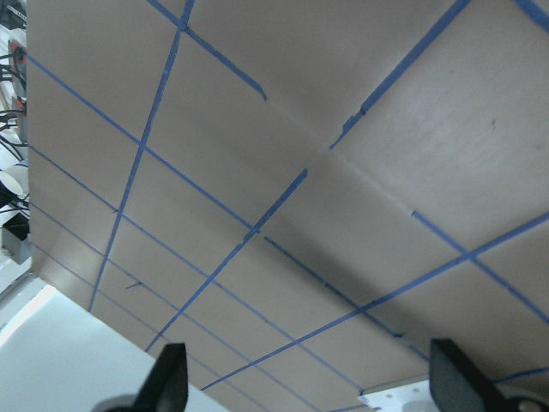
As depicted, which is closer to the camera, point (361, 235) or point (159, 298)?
point (361, 235)

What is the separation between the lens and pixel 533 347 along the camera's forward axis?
0.59m

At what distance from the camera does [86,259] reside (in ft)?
3.56

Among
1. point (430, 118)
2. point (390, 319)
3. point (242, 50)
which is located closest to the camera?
point (430, 118)

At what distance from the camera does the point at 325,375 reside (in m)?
0.93

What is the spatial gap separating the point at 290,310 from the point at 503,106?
21.89 inches

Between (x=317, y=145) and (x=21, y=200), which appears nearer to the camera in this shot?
(x=317, y=145)

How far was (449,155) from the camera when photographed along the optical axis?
45.7cm

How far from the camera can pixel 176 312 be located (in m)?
1.05

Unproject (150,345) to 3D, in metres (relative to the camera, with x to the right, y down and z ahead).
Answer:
(-0.427, 0.470, 1.311)

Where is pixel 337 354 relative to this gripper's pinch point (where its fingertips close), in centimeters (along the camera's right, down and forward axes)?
(11.2, 26.0, 68.3)

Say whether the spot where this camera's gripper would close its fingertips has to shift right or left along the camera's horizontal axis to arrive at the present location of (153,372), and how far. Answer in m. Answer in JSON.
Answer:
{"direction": "left", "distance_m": 0.050}

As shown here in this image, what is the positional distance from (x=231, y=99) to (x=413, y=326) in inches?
18.78

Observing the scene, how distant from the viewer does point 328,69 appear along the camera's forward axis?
0.45 meters

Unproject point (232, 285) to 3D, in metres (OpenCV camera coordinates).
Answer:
(-0.099, 0.174, 0.842)

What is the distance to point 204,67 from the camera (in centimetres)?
52.0

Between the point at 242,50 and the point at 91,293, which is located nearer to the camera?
the point at 242,50

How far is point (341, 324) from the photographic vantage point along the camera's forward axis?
2.508 feet

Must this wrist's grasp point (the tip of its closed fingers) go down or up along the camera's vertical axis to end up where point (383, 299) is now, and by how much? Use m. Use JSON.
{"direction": "down", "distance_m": 0.102}

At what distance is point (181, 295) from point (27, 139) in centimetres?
48.2

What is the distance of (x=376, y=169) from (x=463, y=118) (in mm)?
122

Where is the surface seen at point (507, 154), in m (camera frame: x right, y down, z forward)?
(0.246, -0.053, 0.428)

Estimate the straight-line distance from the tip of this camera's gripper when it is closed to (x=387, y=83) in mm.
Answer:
352

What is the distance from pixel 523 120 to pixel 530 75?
47 millimetres

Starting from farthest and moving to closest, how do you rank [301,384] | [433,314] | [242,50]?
[301,384]
[433,314]
[242,50]

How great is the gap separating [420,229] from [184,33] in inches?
15.88

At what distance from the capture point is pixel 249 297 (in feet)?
2.77
